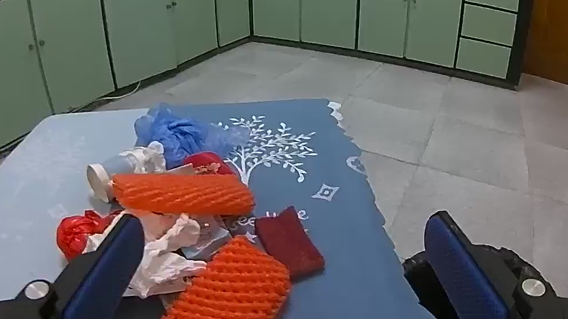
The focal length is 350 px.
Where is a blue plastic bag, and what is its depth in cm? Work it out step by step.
Location: (184, 136)
Edges: (135, 126), (227, 155)
Size in the image = sqrt((227 - 135)^2 + (155 - 126)^2) = 96 px
Real size: about 13.0 cm
Distance = focal length * real size / size in the image = 350 * 13.0 / 96 = 47.4 cm
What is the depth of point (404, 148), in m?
1.396
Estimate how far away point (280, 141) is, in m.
0.518
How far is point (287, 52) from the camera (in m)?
2.582
